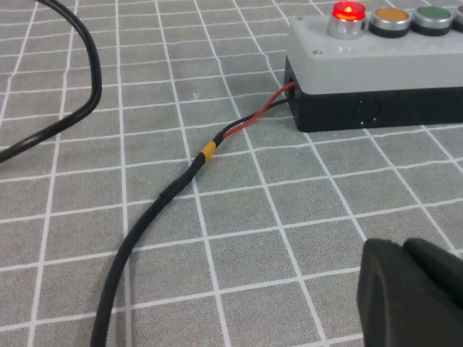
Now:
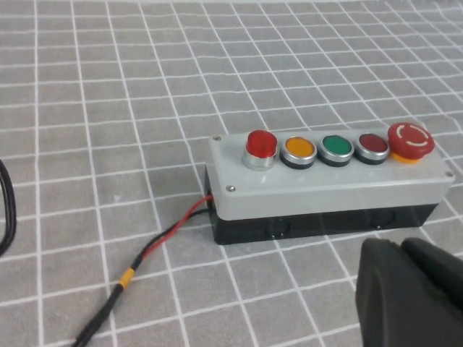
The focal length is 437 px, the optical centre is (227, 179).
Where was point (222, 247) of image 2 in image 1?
[306, 134]
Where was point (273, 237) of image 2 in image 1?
[361, 124]
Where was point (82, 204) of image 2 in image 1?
[162, 100]
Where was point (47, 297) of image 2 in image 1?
[130, 167]
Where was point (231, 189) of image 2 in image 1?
[317, 53]
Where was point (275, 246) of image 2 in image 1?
[364, 133]
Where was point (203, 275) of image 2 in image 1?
[287, 154]
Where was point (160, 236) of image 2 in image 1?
[240, 121]
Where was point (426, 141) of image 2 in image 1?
out of view
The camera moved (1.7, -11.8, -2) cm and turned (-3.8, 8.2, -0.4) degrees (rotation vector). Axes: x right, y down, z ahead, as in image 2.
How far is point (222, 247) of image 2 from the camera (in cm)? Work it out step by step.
Match in image 1: (306, 134)
Lens distortion: small
Without the rotation = (306, 134) rotated by (3.8, -8.2, 0.4) degrees = (243, 106)
Parallax in y = 106 - 247 = -141 px
Pixels from centre = 106 - 179 = -73 px
Depth = (focal length · move down - pixels from centre · move ahead) / parallax = (437 · (-11.8) - (-73) · (-2)) / (-141) = (-5156.6 - 146) / (-141) = -5302.6 / (-141) = 37.6 cm
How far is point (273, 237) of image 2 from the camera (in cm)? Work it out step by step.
Match in image 1: (361, 124)
Lens distortion: small
Without the rotation = (361, 124) rotated by (3.8, -8.2, 0.4) degrees = (296, 97)
Parallax in y = 97 - 237 = -140 px
Pixels from centre = 97 - 179 = -82 px
Depth = (focal length · move down - pixels from centre · move ahead) / parallax = (437 · (-11.8) - (-82) · (-2)) / (-140) = (-5156.6 - 164) / (-140) = -5320.6 / (-140) = 38.0 cm
